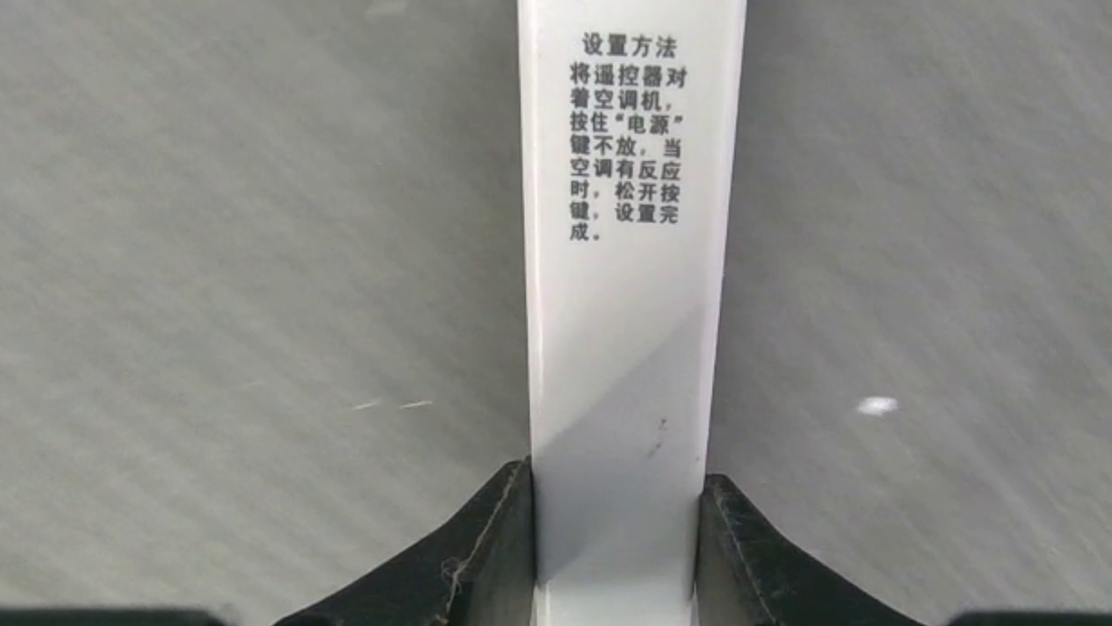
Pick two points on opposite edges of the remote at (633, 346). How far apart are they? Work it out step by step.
Real span ≈ 2.8 cm
Endpoints: (530, 346), (715, 346)
Apparent span = 715 - 530 = 185 px
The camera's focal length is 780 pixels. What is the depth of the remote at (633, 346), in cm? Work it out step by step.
Distance = focal length · real span / apparent span = 780 · 2.8 / 185 = 11.8 cm
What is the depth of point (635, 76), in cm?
10.2
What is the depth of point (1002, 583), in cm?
18.1
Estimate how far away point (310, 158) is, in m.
0.132
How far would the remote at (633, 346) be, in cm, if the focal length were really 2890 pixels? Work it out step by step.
Distance = focal length · real span / apparent span = 2890 · 2.8 / 185 = 43.7 cm
